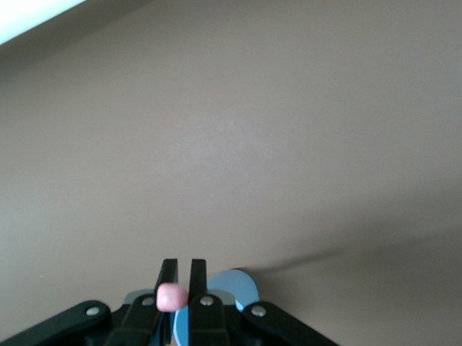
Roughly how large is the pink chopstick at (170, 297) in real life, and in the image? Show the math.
True span ≈ 1.2 cm
Edge pixels: (156, 297), (187, 297)
Span in pixels = 187 − 156 = 31 px
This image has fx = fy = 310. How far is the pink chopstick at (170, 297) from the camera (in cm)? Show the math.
Depth = focal length × true span / span in pixels = 310 × 1.2 / 31 = 12.0 cm
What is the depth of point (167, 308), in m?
0.115
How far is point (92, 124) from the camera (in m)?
0.443
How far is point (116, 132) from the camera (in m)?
0.431
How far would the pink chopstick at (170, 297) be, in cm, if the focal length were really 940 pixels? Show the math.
Depth = focal length × true span / span in pixels = 940 × 1.2 / 31 = 36.4 cm
